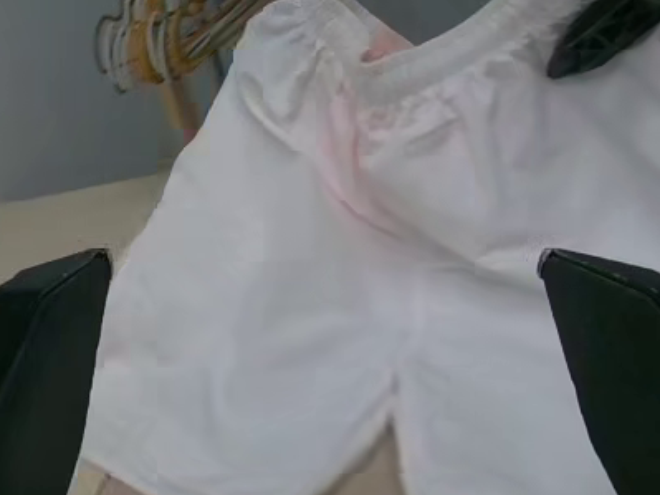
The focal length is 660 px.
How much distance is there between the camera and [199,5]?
64.4cm

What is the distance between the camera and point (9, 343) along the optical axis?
6.6cm

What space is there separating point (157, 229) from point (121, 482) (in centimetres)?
17.2

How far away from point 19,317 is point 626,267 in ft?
0.255

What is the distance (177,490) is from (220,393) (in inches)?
2.72

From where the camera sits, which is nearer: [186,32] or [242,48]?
[242,48]

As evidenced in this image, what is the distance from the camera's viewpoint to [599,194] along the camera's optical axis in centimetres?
35.7

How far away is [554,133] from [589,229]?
2.14 inches

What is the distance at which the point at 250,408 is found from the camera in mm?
374

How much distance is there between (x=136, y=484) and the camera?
0.342 m

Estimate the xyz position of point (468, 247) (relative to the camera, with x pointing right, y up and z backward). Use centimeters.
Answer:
(7.8, 0.0, -37.9)

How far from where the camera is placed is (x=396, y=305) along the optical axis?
407mm

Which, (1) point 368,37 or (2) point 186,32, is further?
(2) point 186,32

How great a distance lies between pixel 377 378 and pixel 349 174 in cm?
12.3

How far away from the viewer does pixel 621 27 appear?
33.3cm

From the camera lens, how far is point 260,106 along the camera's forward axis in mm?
411

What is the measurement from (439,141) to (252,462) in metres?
0.203

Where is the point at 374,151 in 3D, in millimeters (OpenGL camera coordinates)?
(26, 57, -387)

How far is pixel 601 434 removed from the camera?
93mm

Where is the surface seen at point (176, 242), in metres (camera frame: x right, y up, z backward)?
(-0.105, 0.004, -0.437)
